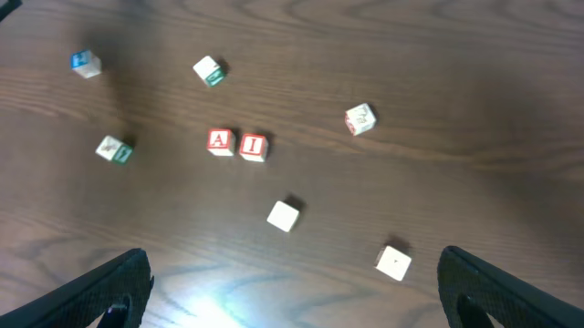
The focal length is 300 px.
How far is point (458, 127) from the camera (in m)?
0.420
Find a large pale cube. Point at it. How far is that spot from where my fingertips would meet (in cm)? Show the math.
Where the fingertips would meet: at (288, 271), depth ≈ 9.5 cm
Large pale cube: at (394, 261), depth ≈ 35.3 cm
Forward = object depth - fingertip depth = 35.3 - 9.5 = 25.8 cm
Right of the fingertips ≈ 12.6 cm
Down from the fingertips ≈ 8.3 cm
Distance = √(forward² + right² + down²) = √(25.8² + 12.6² + 8.3²) = 29.9 cm
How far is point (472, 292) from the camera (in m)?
0.075
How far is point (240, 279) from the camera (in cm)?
39.4
